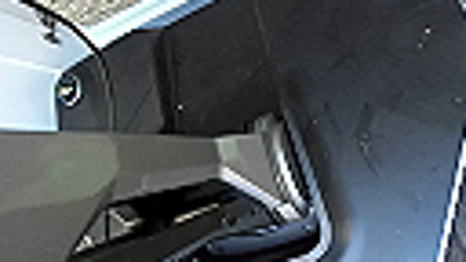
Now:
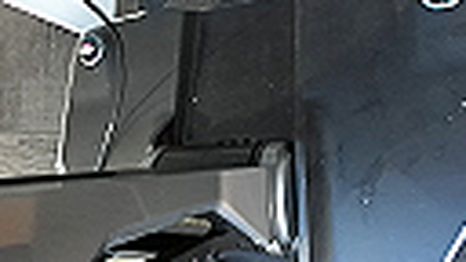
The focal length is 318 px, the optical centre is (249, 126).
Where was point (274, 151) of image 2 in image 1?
[264, 122]
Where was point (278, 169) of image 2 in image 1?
[273, 135]
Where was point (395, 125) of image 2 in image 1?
[371, 69]
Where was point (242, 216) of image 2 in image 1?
[247, 180]
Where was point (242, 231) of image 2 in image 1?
[250, 194]
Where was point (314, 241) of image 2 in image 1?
[328, 199]
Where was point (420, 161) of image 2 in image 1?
[404, 95]
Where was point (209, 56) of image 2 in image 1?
[183, 63]
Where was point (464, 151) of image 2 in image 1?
[440, 72]
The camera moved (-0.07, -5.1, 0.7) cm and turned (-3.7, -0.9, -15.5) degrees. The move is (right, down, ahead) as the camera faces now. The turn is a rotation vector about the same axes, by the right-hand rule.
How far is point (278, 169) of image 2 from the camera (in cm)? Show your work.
Match in image 1: (273, 135)
Lens distortion: small
Without the rotation = (273, 135) rotated by (3.7, 0.9, 15.5) degrees = (277, 121)
Shift in y = 121 - 169 = -48 px
Pixels from centre = 121 - 126 = -5 px
Depth = (focal length * move down - pixels from centre * move ahead) / shift = (318 * (-5.1) - (-5) * 0.7) / (-48) = (-1621.8 - (-3.5)) / (-48) = -1618.3 / (-48) = 33.7 cm
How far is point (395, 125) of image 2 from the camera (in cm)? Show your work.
Match in image 1: (371, 69)
Lens distortion: small
Without the rotation = (371, 69) rotated by (3.7, 0.9, 15.5) degrees = (392, 84)
Shift in y = 84 - 125 = -41 px
Pixels from centre = 84 - 126 = -42 px
Depth = (focal length * move down - pixels from centre * move ahead) / shift = (318 * (-5.1) - (-42) * 0.7) / (-41) = (-1621.8 - (-29.4)) / (-41) = -1592.4 / (-41) = 38.8 cm
